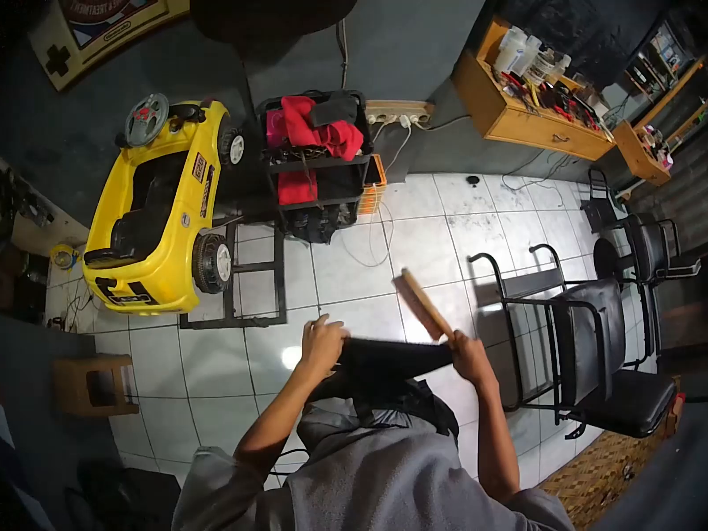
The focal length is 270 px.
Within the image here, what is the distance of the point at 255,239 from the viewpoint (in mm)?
1390

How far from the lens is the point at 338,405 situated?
0.405 m

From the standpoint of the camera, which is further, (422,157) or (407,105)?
(422,157)

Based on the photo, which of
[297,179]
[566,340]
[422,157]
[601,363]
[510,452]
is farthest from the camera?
[422,157]

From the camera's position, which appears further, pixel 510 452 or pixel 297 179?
pixel 297 179

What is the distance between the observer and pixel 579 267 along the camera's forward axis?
1.475 m

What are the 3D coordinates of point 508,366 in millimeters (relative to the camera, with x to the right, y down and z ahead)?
(773, 505, 1137)

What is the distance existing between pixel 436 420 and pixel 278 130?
2.983 feet

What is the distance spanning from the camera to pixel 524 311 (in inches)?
54.98

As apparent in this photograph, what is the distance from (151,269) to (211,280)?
0.534 feet

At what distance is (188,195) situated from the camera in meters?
0.541

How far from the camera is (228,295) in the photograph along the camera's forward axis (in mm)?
1276

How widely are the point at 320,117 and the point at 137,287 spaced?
2.191 ft

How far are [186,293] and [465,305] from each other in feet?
4.251

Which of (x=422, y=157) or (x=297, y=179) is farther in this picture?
(x=422, y=157)

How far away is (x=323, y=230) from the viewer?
1.346m

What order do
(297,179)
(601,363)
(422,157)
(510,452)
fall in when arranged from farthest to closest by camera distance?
(422,157)
(297,179)
(601,363)
(510,452)

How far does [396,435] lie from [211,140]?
0.836 meters

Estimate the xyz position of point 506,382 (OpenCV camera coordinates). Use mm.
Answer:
(772, 597, 1132)

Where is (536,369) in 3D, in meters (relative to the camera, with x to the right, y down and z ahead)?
(1.113, 0.635, 1.300)

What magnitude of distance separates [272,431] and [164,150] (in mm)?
832

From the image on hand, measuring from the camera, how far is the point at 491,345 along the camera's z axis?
4.093ft

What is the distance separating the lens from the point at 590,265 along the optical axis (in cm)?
150.3
